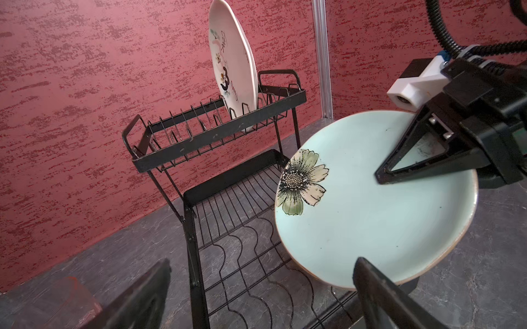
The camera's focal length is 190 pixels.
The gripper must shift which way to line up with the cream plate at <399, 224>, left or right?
right
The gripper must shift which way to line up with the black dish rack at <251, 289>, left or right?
left
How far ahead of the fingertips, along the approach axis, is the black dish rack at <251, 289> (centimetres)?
roughly 12.1 centimetres
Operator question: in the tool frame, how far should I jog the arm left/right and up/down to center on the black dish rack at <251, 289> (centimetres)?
1.4 centimetres to the left, 21.6 centimetres down
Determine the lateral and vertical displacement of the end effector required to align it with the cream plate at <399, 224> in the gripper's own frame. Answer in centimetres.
12.4 centimetres to the right, 3.1 centimetres down
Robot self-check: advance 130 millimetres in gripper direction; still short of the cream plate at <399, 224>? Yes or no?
no
